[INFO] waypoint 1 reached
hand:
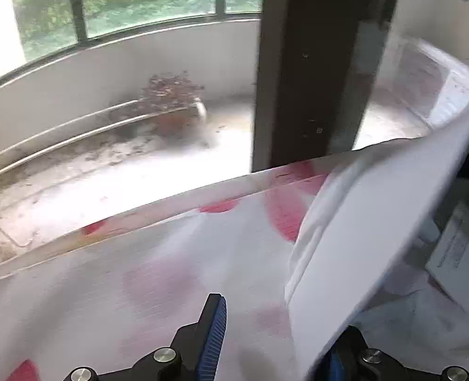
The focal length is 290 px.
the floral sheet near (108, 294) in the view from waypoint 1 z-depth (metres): 0.140
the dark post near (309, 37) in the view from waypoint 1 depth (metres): 0.174
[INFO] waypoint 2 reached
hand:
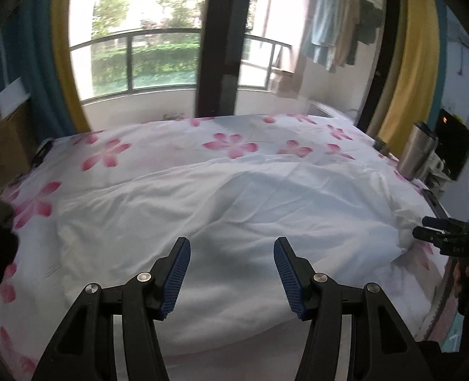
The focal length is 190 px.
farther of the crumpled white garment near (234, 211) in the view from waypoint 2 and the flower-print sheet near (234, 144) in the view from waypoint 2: flower-print sheet
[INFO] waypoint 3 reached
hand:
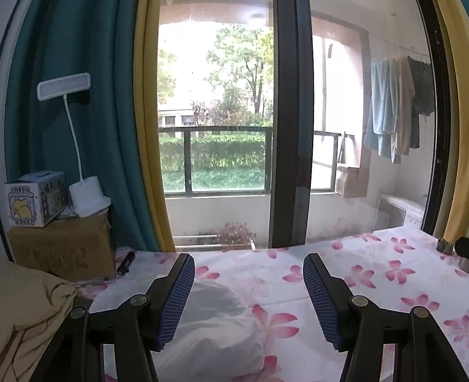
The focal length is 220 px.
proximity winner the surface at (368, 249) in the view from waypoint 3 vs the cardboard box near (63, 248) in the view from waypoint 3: cardboard box near (63, 248) in the view from waypoint 3
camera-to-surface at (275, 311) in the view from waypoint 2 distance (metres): 0.138
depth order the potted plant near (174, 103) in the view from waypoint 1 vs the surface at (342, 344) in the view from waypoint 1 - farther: potted plant near (174, 103) in the view from waypoint 1
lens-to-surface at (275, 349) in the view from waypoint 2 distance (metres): 0.113
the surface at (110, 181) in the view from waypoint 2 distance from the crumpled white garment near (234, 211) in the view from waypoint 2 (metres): 0.190
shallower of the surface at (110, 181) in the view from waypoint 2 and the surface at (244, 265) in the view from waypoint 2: surface at (244, 265) in the view from waypoint 2
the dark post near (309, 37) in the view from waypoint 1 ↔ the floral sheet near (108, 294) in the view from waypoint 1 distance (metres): 0.202
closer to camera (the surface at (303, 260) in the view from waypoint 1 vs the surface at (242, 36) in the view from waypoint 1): surface at (303, 260) in the view from waypoint 1
